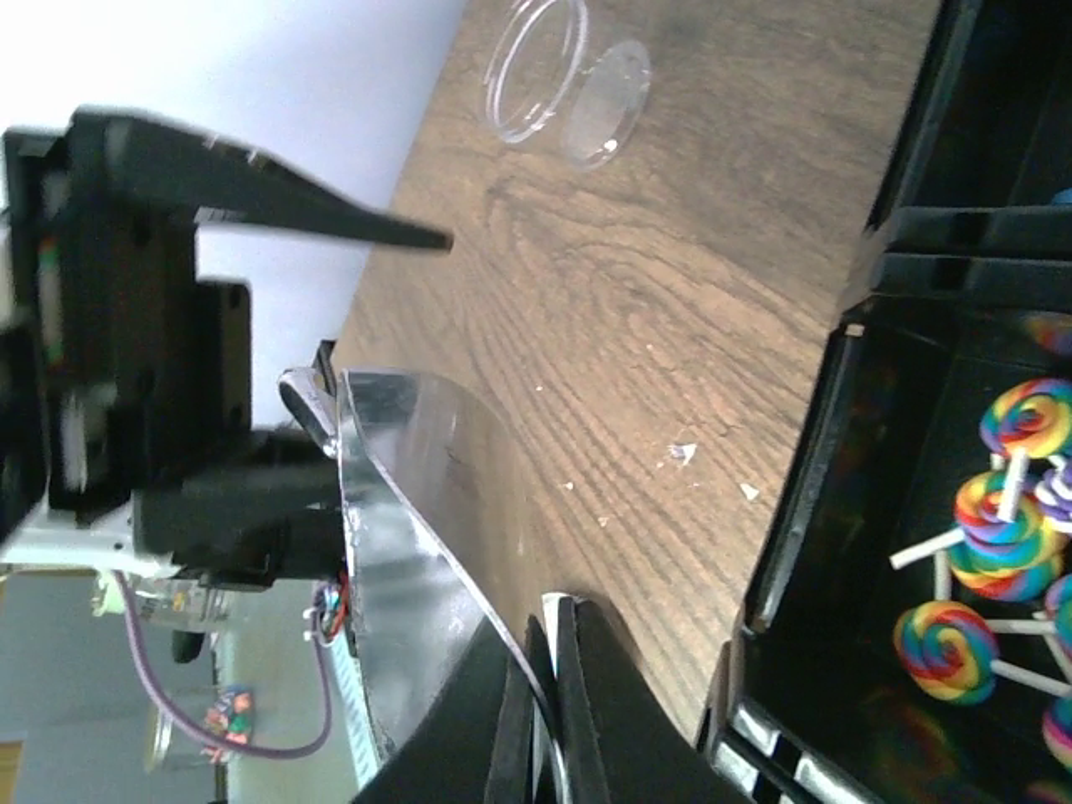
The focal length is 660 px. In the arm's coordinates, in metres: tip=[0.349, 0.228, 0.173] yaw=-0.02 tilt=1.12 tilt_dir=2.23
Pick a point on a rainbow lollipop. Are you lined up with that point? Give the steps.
Rainbow lollipop: at (1025, 426)
Spot straight below the gripper: (962, 638)
Gap right in the picture ≈ 0.027 m
Gap up in the picture ≈ 0.054 m
Picture right, in the arm's axes = (cos(yaw), sin(yaw)) = (cos(-0.02), sin(-0.02)) = (1.000, -0.020)
Picture up, in the arm's axes = (-sin(yaw), cos(yaw)) = (0.020, 1.000)
Move = gap right × picture right + gap up × picture up = 0.027 × (1.000, -0.020) + 0.054 × (0.020, 1.000) = (0.028, 0.053) m
Target = tip + move = (0.349, 0.228) + (0.028, 0.053) = (0.377, 0.281) m
Distance to move = √(0.028² + 0.053²) = 0.060 m
Lined up (within 0.02 m)? 0.060 ≥ 0.02, so no
